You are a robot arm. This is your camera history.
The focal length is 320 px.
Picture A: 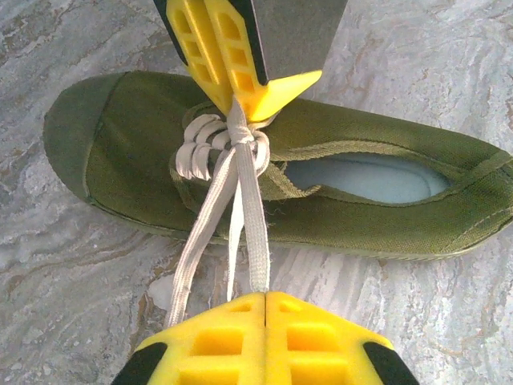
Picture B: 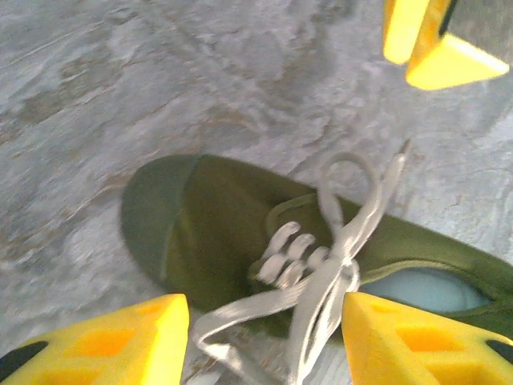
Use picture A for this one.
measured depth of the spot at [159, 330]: 17.3 centimeters
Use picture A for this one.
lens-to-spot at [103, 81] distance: 19.2 centimeters
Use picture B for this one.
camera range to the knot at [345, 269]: 15.7 centimeters
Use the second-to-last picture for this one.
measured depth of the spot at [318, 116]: 16.6 centimeters
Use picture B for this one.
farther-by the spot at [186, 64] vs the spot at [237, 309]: 11.5 centimeters
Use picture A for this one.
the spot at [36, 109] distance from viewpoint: 23.3 centimeters
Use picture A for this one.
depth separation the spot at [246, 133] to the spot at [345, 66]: 11.0 centimeters
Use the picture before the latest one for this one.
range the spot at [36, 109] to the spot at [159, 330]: 18.8 centimeters
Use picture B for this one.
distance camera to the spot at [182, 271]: 18.1 centimeters
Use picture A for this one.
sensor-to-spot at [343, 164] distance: 16.9 centimeters
